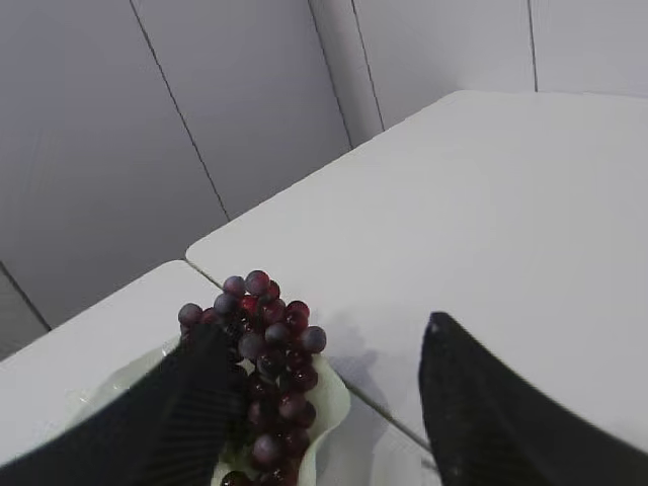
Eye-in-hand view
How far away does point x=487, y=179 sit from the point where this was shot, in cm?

61.8 centimetres

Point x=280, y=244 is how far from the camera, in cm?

64.3 centimetres

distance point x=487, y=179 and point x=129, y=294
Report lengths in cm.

48.3 centimetres

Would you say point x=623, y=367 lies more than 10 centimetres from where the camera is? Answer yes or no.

Yes

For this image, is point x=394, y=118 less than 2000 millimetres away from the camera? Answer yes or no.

Yes

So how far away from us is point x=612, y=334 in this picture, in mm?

364 millimetres

